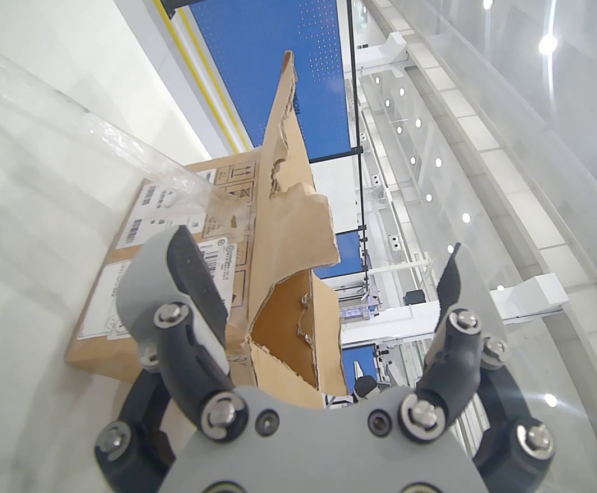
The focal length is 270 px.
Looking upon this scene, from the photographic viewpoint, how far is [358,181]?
3088mm

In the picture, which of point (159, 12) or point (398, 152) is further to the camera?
point (398, 152)

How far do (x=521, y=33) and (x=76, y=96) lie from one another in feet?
23.658

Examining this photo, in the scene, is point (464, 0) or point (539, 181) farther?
point (464, 0)

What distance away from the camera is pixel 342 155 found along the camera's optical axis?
2.716 m

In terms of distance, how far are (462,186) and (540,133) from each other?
1759 millimetres

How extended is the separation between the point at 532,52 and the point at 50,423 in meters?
7.069

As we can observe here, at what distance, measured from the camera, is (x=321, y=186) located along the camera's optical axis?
122.29 inches

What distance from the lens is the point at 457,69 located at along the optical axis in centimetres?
601.5

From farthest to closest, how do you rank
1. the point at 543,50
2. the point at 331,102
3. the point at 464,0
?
the point at 464,0 > the point at 543,50 > the point at 331,102

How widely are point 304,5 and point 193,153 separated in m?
1.828

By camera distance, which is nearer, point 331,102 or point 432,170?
point 331,102

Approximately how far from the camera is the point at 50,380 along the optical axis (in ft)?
0.724

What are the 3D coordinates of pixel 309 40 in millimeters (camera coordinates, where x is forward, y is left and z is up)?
(1824, -70, 1478)

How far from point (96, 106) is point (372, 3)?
430.58 inches

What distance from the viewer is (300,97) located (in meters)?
2.185

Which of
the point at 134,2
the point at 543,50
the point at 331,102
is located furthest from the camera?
the point at 543,50

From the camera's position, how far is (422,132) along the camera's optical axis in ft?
22.338

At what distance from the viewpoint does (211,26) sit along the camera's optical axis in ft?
5.666

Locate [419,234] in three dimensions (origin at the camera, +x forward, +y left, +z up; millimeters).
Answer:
(6823, -3200, 316)

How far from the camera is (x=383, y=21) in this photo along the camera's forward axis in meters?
7.472

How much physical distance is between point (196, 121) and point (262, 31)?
0.774 m

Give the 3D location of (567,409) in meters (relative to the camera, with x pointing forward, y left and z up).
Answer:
(3.791, -4.414, -2.729)
